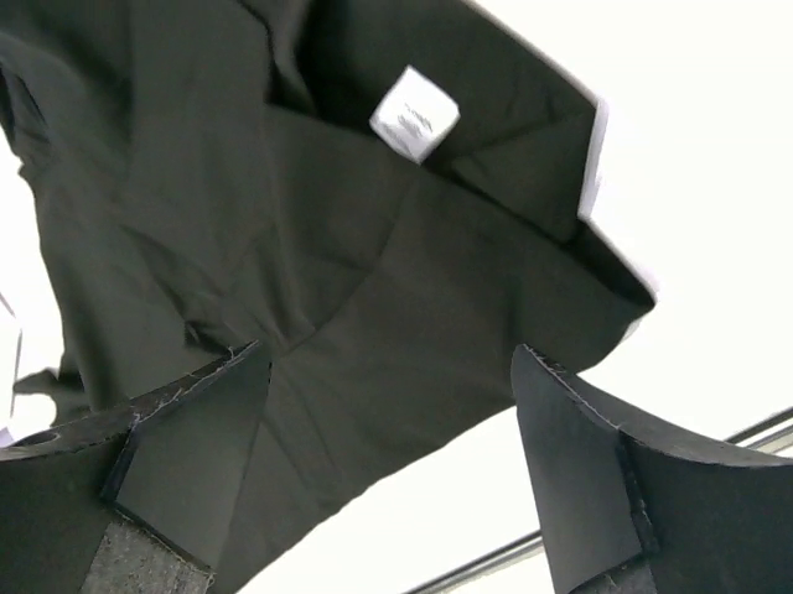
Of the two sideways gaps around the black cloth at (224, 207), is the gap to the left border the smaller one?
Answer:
Yes.
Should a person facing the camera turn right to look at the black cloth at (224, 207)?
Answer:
Yes.
